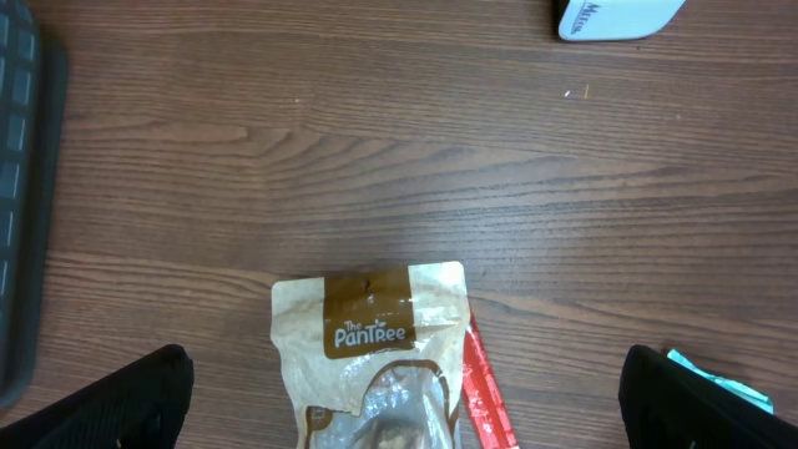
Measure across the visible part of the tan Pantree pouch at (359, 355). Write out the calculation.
Actual size ≈ 14.1 cm
Opposite edges: (281, 355), (461, 355)
Size in pixels = 461 − 281 = 180 px
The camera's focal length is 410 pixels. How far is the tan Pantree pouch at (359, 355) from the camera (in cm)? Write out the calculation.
Distance from the camera = focal length × actual size / size in pixels = 410 × 14.1 / 180 = 32.1 cm
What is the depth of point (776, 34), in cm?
34.8
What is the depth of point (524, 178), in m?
0.341
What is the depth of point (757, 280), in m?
0.328
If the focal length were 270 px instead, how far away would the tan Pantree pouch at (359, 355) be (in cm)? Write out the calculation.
Distance from the camera = focal length × actual size / size in pixels = 270 × 14.1 / 180 = 21.1 cm
